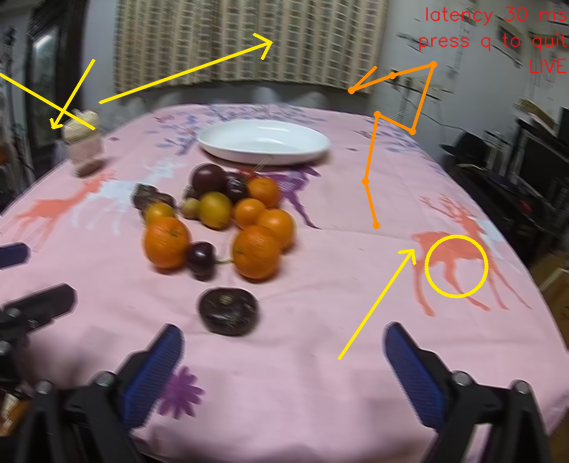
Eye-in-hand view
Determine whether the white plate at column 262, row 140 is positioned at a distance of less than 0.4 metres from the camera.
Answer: no
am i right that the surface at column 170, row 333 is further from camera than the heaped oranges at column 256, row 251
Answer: no
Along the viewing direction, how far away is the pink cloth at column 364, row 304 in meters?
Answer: 0.19 metres
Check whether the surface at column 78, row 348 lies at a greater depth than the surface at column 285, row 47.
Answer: no
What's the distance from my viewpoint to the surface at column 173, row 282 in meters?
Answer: 0.20 metres
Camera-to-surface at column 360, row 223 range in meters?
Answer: 0.29 metres
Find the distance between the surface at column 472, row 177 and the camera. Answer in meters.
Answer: 0.93 metres
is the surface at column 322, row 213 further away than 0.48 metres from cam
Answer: no
